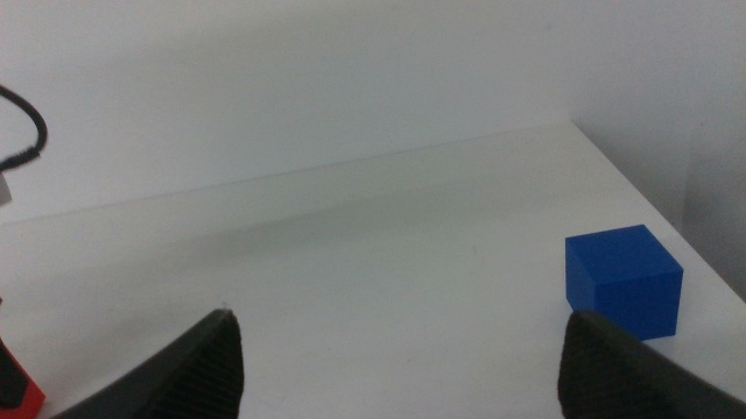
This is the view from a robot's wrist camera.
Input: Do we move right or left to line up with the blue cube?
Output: right
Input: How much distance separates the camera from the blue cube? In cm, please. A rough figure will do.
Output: Looks like 29 cm.
